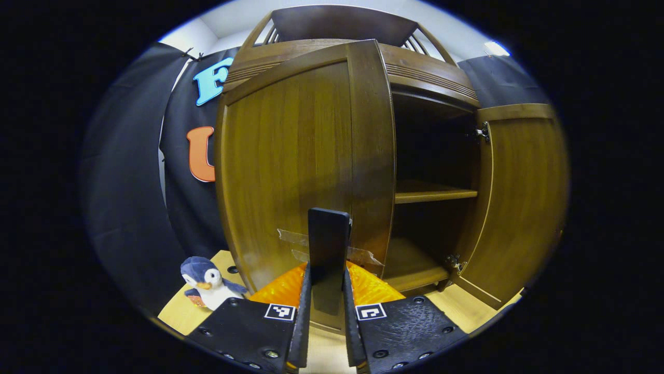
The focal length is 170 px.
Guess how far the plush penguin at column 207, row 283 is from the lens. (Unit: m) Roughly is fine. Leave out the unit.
0.22
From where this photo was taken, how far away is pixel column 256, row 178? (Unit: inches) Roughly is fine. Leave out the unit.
8
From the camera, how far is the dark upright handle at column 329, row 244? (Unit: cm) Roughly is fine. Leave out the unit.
11
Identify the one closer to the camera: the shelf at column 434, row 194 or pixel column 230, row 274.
shelf at column 434, row 194
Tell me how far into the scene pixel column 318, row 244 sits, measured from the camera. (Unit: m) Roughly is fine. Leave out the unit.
0.12
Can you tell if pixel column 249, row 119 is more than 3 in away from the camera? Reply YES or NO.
YES
